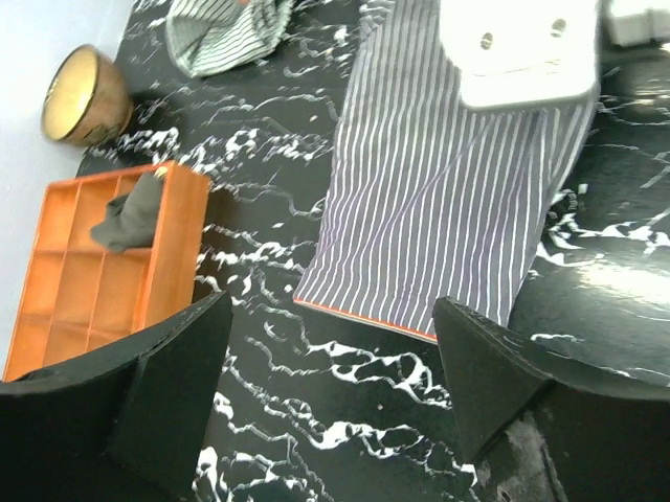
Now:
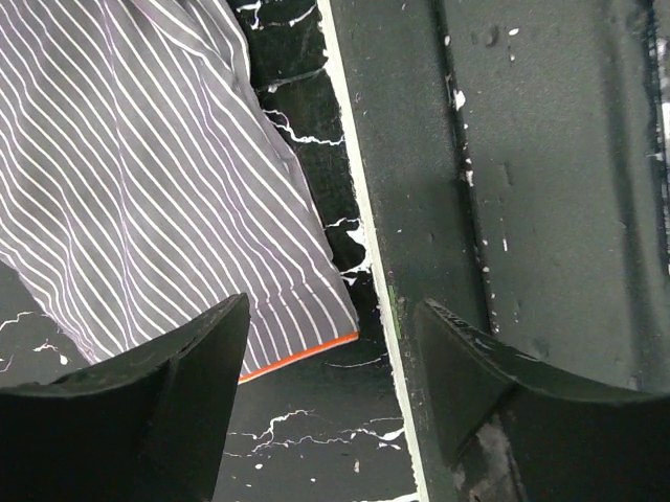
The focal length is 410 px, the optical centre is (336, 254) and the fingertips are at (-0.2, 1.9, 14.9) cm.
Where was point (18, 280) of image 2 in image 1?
[332, 175]
